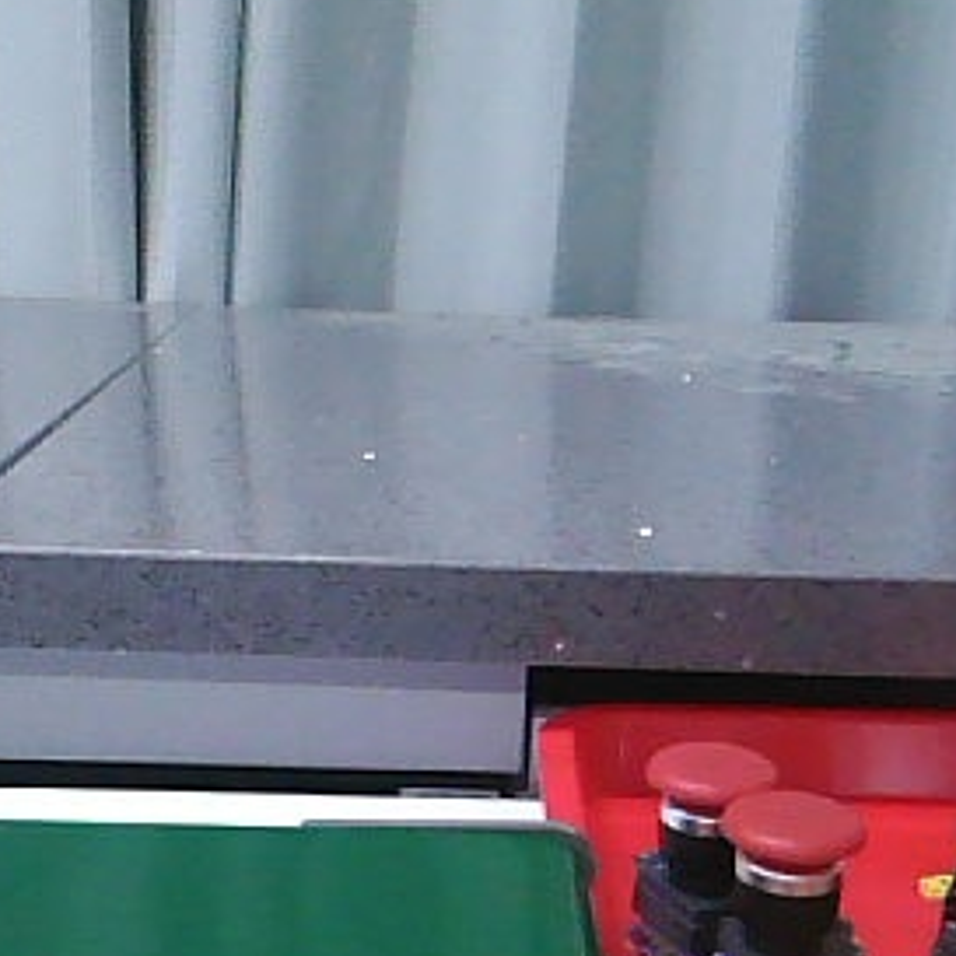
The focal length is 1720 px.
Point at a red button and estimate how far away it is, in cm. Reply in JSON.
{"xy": [786, 831], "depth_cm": 45.3}
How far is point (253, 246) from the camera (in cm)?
119.9
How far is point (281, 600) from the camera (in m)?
0.622
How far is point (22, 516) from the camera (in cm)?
65.4
